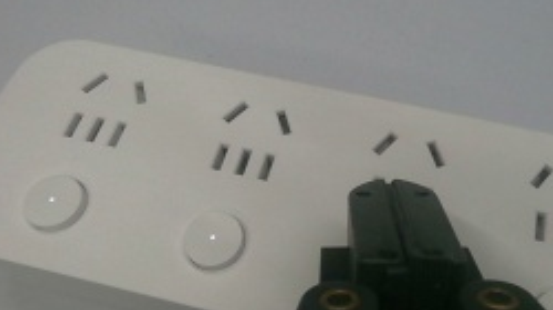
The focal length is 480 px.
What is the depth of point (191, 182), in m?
0.123
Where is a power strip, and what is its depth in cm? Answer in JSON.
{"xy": [155, 173], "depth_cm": 12.4}
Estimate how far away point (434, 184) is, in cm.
12.4
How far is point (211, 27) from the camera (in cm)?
18.4
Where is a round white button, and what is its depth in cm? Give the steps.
Location: (58, 195)
Edges: (25, 203), (85, 203)
Apparent size = 85 − 25 = 60 px
True size ≈ 1.5 cm
Distance = focal length × true size / apparent size = 480 × 1.5 / 60 = 12.0 cm
